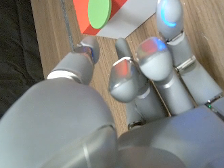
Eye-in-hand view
How far into the scene is the green coin located at (99, 5), counting from the camera? -> 182 mm
How far into the scene is the spot at pixel (186, 133), counting from the camera? -> 64 mm
How far into the scene is the spot at pixel (164, 133), counting from the camera? -> 69 mm
How far into the scene is the spot at pixel (199, 71), counting from the camera? -> 90 mm
